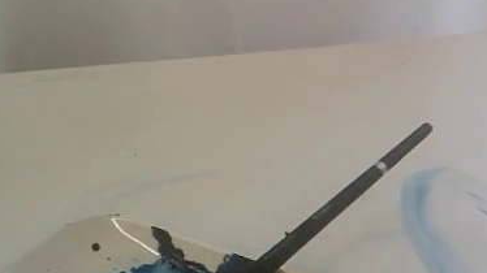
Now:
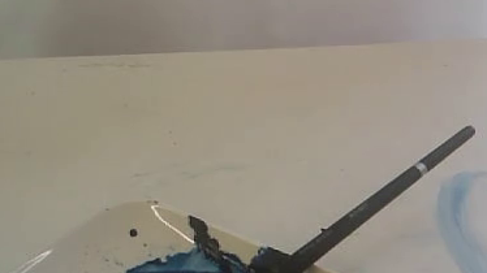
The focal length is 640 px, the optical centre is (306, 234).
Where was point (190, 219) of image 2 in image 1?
[153, 230]
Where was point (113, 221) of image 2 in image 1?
[75, 237]
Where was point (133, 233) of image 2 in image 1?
[95, 247]
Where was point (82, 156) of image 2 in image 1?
[42, 172]
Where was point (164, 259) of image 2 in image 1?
[129, 272]
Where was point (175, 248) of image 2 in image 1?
[139, 261]
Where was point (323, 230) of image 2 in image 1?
[287, 234]
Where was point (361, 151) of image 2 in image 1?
[324, 153]
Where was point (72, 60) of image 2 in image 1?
[28, 75]
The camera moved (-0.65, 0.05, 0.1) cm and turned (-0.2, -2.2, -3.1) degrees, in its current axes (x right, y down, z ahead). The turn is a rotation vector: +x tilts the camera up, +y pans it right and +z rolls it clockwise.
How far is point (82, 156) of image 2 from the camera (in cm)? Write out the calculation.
Match in image 1: (42, 172)
Lens distortion: small
With the camera's turn undone = (42, 172) rotated by (0.2, 2.2, 3.1) degrees = (74, 157)
Disparity in x = 74 - 82 = -8 px, too small to triangulate
Estimated depth: about 52.7 cm
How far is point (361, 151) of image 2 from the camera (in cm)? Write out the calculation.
Match in image 1: (324, 153)
Lens distortion: small
With the camera's turn undone = (324, 153) rotated by (0.2, 2.2, 3.1) degrees = (353, 152)
Disparity in x = 353 - 361 = -8 px, too small to triangulate
Estimated depth: about 51.8 cm
